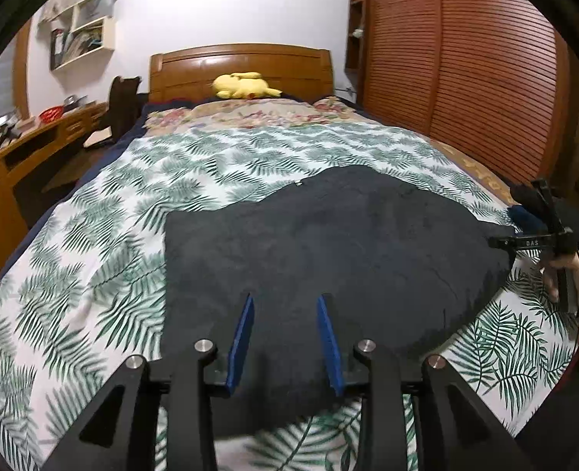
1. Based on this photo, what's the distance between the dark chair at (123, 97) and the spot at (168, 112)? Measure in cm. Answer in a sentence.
The dark chair at (123, 97) and the spot at (168, 112) are 36.9 centimetres apart.
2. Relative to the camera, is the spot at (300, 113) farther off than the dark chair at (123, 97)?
yep
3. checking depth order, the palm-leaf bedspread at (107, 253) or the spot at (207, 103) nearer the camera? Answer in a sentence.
For the palm-leaf bedspread at (107, 253) versus the spot at (207, 103), closer to the camera is the palm-leaf bedspread at (107, 253).
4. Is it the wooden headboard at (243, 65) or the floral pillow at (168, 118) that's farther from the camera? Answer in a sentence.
Out of the wooden headboard at (243, 65) and the floral pillow at (168, 118), the one further from the camera is the wooden headboard.
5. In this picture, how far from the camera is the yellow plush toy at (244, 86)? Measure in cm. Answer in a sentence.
Measured from the camera, the yellow plush toy at (244, 86) is 135.1 centimetres away.
